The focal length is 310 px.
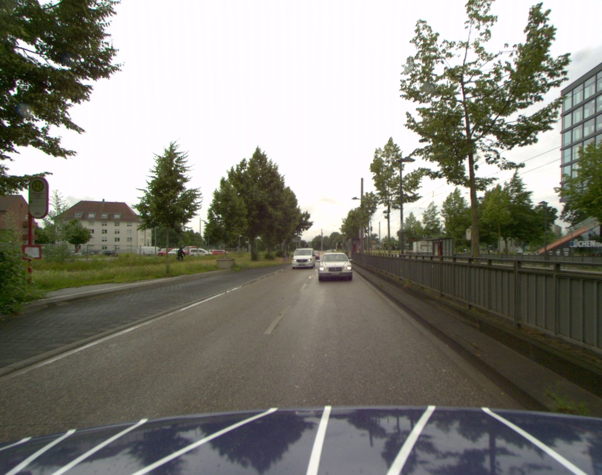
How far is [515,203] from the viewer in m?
39.6

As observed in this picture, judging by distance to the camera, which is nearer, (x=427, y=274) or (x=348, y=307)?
(x=427, y=274)

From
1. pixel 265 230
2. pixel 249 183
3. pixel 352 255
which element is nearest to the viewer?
pixel 249 183

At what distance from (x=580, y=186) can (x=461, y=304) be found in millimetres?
16745

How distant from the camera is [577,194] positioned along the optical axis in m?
15.7

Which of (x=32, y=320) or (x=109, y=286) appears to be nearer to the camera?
(x=32, y=320)

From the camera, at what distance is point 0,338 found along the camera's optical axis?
625 centimetres

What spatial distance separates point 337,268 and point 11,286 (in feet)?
39.7

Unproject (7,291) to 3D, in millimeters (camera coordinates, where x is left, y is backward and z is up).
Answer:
(6449, -7412, -1218)

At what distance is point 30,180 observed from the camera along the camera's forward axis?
9.88 metres

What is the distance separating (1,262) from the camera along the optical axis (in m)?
7.87

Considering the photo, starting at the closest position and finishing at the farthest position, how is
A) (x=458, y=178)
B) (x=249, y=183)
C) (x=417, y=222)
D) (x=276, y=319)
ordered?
(x=458, y=178), (x=276, y=319), (x=249, y=183), (x=417, y=222)

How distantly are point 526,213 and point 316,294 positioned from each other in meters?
43.6

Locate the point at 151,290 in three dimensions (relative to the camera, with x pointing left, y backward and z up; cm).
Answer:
(591, -1283, -215)

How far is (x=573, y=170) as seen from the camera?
16205 mm

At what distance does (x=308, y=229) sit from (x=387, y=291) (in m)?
55.7

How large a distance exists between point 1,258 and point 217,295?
587cm

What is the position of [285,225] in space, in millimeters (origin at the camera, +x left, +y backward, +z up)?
(1907, -44863, 1667)

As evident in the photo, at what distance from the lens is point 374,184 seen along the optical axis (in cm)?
1522

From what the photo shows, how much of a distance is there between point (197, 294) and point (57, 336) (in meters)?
5.78

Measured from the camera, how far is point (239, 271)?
2388 centimetres

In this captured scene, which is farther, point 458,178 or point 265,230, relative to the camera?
point 265,230

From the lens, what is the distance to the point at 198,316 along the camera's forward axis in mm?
8344
